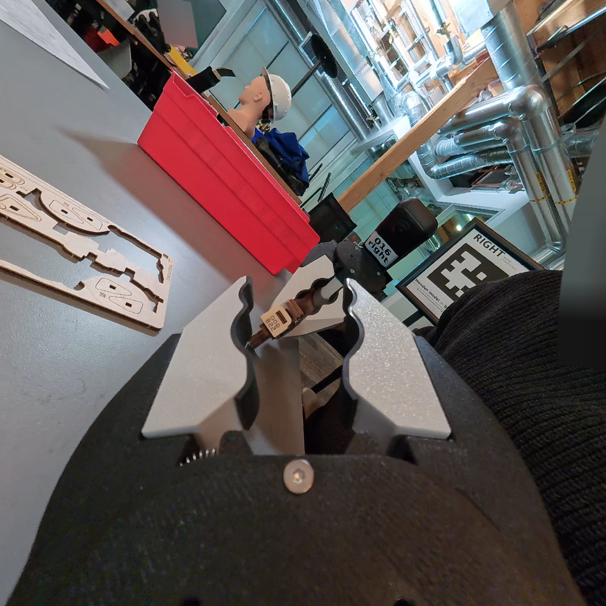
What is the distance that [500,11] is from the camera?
5.911ft

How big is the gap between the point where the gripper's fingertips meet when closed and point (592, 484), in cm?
21.4

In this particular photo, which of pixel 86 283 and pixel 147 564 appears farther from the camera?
pixel 86 283

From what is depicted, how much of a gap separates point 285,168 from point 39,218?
1.657 meters

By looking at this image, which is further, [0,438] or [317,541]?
[0,438]

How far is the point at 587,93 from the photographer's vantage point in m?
2.116

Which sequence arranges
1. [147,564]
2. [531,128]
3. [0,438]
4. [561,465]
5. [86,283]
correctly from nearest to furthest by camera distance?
1. [147,564]
2. [0,438]
3. [86,283]
4. [561,465]
5. [531,128]

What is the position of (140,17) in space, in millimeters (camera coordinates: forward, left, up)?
(2472, 1576, 2776)

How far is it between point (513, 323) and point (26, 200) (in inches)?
16.04

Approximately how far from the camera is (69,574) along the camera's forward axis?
0.041m

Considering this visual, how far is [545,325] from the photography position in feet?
0.778

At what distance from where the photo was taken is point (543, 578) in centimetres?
4.1

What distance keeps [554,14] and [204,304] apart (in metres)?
3.488

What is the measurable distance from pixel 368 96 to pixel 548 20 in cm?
293.8

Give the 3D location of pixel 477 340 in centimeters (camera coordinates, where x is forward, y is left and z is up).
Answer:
(27.9, -19.2, -4.1)

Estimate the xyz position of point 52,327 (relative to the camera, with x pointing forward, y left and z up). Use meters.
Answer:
(0.118, 0.116, -0.011)

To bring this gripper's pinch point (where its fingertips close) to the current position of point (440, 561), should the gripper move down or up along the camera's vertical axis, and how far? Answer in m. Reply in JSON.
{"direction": "down", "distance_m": 0.055}

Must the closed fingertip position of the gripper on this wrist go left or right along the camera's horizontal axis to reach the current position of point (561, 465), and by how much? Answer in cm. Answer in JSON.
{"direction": "right", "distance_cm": 16.9}

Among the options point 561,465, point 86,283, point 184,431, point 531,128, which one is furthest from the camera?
point 531,128

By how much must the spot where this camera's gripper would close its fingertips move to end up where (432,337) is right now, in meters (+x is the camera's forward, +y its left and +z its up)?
(0.235, -0.197, -0.068)

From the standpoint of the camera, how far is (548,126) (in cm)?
190.8

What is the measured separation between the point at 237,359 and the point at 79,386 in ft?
0.277

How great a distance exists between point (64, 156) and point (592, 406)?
0.444m

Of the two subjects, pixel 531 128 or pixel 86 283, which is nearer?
pixel 86 283

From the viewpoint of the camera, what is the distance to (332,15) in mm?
3834

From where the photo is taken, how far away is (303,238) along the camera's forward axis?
400 mm

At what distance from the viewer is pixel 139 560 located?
40mm
